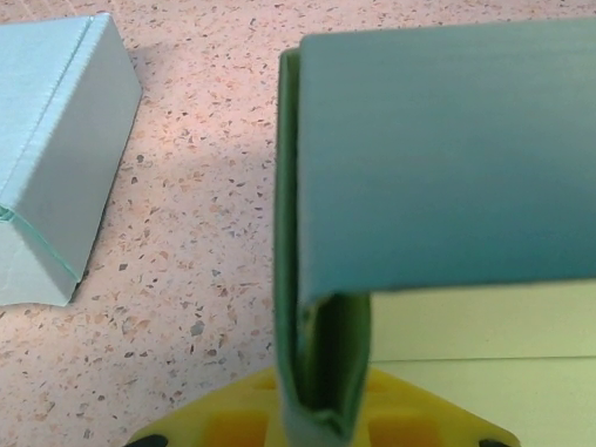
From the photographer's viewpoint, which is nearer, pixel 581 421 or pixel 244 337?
pixel 581 421

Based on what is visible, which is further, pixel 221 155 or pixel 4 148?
pixel 221 155

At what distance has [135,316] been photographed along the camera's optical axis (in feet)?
0.500

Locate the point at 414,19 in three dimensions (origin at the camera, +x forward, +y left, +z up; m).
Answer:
(0.227, -0.059, 0.103)

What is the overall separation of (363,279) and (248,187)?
129 millimetres

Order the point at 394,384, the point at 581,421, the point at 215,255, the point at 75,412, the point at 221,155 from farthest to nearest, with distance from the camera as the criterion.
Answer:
the point at 221,155, the point at 215,255, the point at 75,412, the point at 581,421, the point at 394,384

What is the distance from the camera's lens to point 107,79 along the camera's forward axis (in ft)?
0.593

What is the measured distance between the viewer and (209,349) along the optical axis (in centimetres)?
14.3

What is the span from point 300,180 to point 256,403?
0.036m

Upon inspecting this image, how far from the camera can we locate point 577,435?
115 mm

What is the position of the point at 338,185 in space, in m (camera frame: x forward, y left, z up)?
(0.062, -0.005, 0.005)

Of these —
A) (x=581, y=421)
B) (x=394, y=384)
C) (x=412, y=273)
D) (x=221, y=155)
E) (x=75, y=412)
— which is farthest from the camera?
(x=221, y=155)

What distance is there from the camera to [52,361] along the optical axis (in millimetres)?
147

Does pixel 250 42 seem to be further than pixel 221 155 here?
Yes

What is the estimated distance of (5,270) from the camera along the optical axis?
14.3 cm

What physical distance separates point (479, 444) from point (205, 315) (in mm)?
104

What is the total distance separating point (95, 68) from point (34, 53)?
23 millimetres

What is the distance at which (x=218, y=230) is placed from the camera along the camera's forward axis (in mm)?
168

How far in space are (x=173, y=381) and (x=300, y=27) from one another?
0.182 meters

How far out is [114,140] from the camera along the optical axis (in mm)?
186

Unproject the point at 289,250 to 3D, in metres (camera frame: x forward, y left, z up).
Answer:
(0.060, 0.001, -0.004)

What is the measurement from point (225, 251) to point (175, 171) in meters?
0.046

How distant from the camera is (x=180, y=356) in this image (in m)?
0.143
